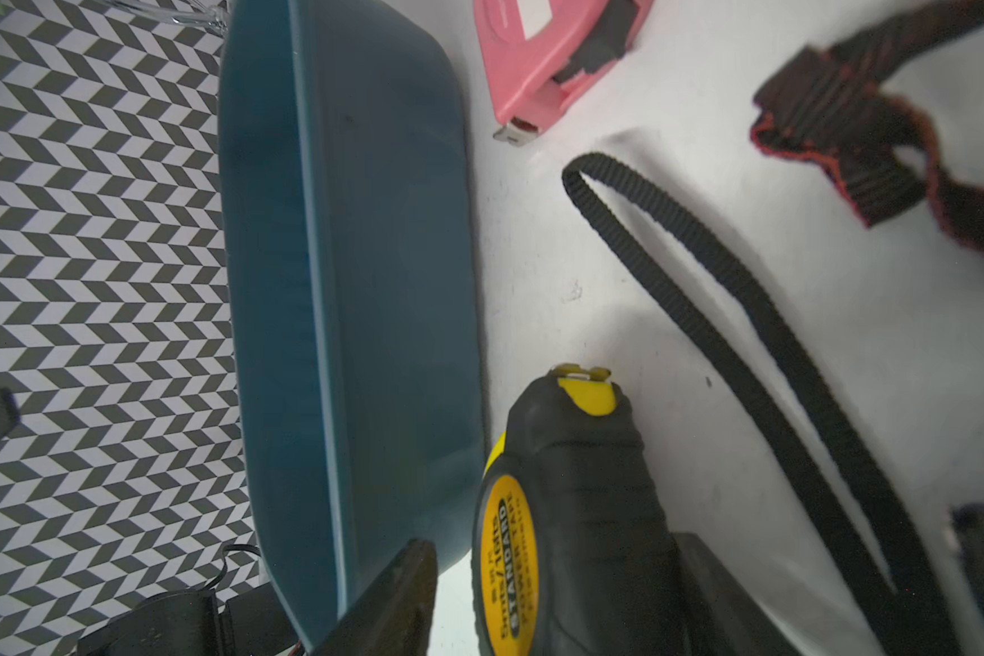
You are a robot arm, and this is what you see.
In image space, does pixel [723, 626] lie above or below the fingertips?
below
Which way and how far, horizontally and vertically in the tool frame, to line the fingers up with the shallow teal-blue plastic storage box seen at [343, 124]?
left 5.1 cm and up 8.9 cm
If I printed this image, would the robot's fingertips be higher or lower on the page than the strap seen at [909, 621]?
higher
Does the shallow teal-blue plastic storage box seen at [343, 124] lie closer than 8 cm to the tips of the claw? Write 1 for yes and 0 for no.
0
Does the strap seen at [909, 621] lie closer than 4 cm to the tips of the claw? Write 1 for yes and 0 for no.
0
